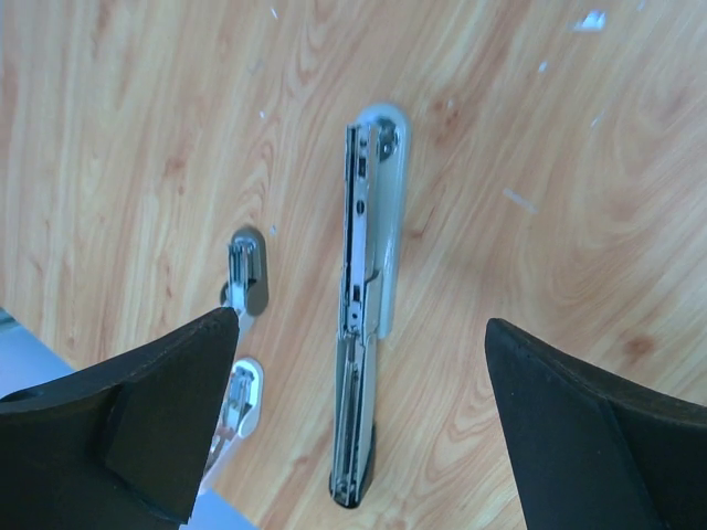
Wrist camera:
is the stapler over 2cm wide yes
From end to end, how long is the stapler? (in cm) A rough figure will do. about 28cm
